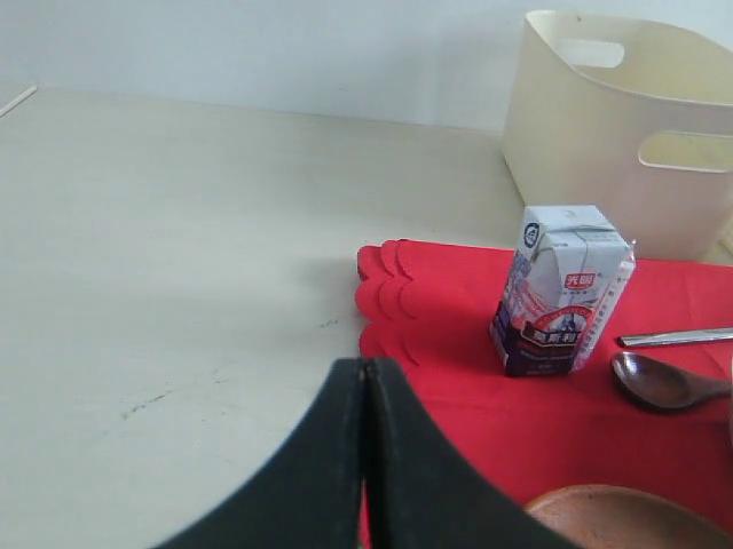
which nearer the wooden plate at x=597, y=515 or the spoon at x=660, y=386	The wooden plate.
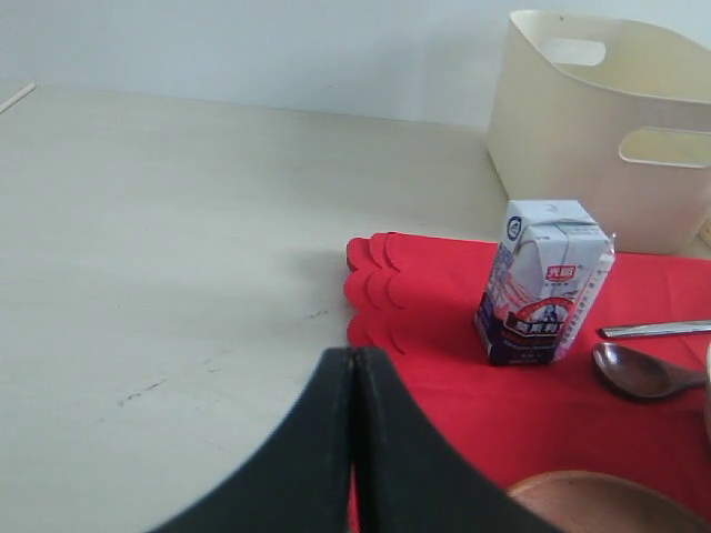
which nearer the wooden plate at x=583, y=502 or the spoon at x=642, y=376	The wooden plate.
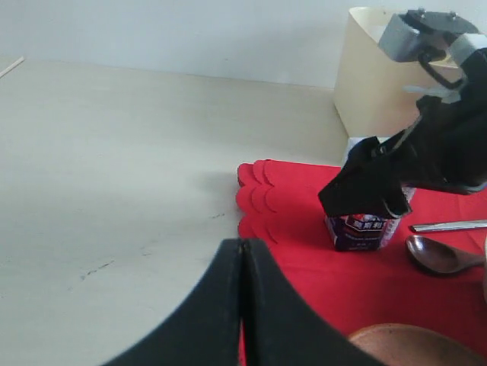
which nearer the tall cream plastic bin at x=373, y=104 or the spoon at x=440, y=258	The spoon.
